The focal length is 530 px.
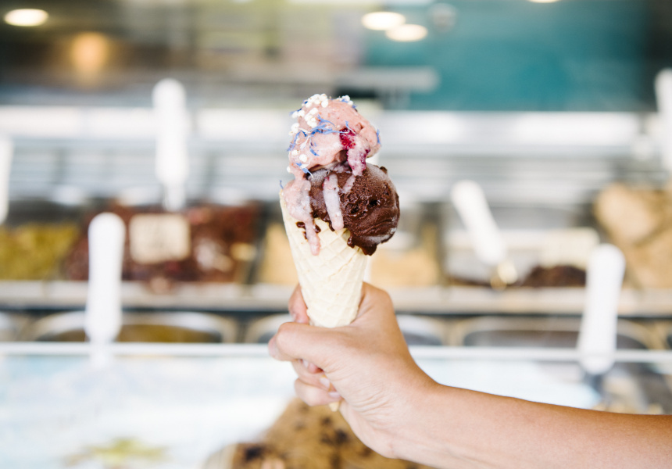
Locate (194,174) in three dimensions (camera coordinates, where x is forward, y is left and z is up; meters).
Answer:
(3.49, 0.94, 0.40)

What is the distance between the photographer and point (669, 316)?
256 cm

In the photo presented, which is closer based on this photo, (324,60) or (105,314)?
(105,314)

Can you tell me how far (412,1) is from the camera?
299 cm

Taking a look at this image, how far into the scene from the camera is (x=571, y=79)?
319 centimetres

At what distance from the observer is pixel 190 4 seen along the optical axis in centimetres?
298

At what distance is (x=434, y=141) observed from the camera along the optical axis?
328cm

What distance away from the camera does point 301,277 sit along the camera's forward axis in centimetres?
124

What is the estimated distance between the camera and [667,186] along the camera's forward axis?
3309 millimetres

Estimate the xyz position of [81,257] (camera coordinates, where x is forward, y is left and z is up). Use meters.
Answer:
(2.85, 1.37, -0.12)

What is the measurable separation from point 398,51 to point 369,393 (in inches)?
99.2

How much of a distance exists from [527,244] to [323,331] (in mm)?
2468

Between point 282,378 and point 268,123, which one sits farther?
point 268,123

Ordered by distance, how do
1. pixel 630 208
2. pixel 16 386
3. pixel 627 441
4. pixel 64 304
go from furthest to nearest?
pixel 630 208 > pixel 64 304 > pixel 16 386 > pixel 627 441

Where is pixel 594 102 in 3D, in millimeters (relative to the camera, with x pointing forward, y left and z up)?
(3191, -1565, 798)

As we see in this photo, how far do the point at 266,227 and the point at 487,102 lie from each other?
155 centimetres

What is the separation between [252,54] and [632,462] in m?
2.88

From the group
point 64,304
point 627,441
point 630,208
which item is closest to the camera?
point 627,441

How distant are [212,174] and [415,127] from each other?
1.36m

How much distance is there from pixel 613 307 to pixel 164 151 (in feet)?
7.00

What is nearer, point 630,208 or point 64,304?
point 64,304

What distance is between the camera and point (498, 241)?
121 inches

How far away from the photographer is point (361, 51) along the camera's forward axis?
316 cm
